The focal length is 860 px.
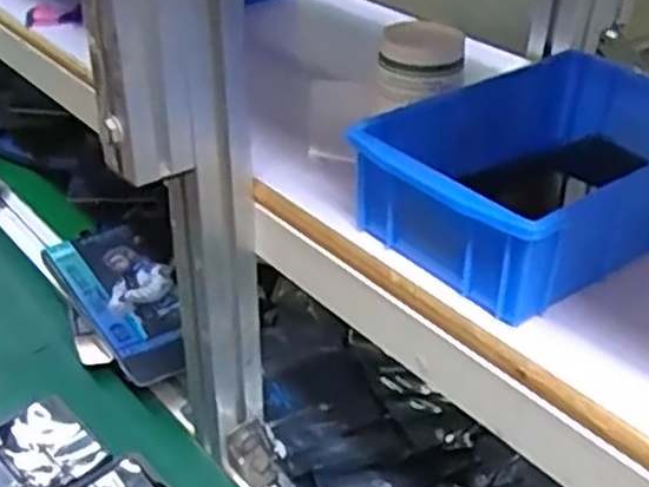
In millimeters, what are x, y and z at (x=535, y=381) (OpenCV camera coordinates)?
(98, 64, 406)

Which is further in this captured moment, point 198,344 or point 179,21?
point 198,344

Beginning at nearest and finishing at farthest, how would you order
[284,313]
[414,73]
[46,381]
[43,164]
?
[414,73] → [46,381] → [284,313] → [43,164]

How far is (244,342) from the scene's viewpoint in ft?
1.966

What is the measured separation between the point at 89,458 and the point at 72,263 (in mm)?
203

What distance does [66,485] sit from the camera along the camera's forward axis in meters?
0.602

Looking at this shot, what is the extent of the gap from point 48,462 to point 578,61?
46.2 cm

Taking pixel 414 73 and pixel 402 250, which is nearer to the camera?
pixel 402 250

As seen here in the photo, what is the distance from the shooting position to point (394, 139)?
477mm

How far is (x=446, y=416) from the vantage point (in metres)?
0.627

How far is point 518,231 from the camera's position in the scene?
387mm

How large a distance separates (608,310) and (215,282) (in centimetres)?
24.4

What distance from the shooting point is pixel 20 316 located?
29.99 inches

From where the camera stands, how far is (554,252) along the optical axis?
0.406m

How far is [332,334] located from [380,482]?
14.3 cm

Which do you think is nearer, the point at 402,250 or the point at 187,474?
the point at 402,250

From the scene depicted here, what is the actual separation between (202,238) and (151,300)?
229 mm

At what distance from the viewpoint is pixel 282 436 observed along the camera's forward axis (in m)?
0.639

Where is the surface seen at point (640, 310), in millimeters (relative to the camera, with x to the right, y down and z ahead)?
(158, 34, 438)

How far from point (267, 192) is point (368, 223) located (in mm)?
78

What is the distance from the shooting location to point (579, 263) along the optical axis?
0.428m

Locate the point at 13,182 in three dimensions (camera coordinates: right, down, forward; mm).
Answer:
(-385, -76, 1058)

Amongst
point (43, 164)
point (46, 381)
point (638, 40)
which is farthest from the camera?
point (638, 40)
